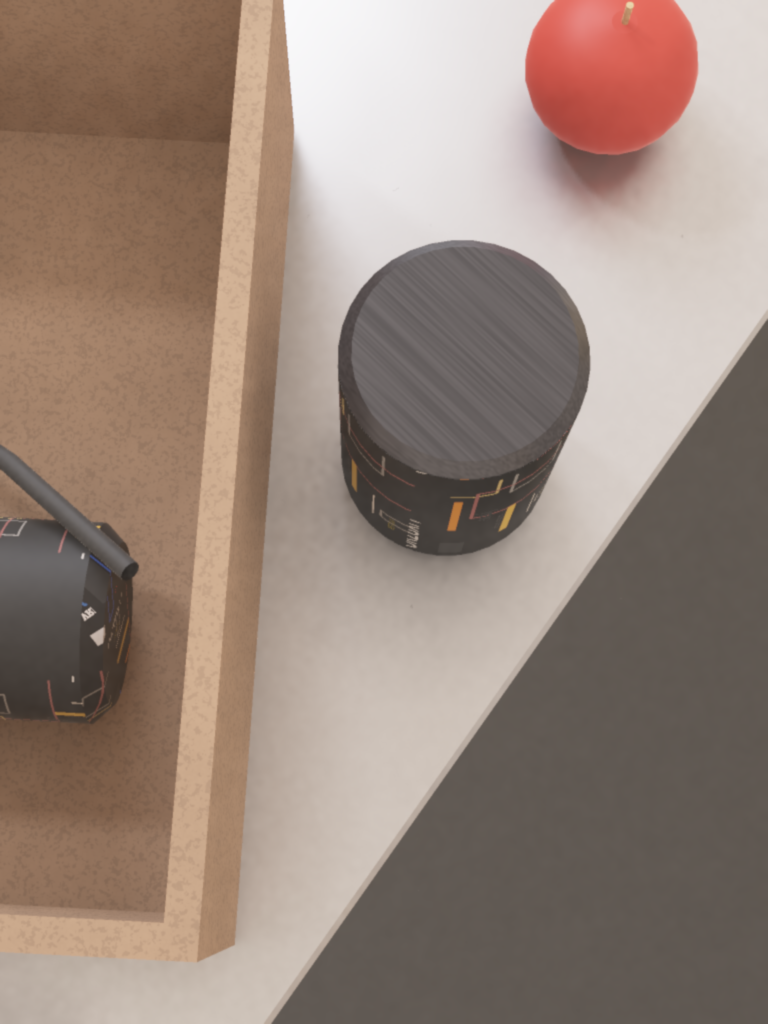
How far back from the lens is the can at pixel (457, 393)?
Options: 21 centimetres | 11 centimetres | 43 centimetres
43 centimetres
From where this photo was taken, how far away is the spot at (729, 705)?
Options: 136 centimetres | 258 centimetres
136 centimetres
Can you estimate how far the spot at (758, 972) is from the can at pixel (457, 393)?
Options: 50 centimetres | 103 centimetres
103 centimetres
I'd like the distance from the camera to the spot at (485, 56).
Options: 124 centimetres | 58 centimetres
58 centimetres
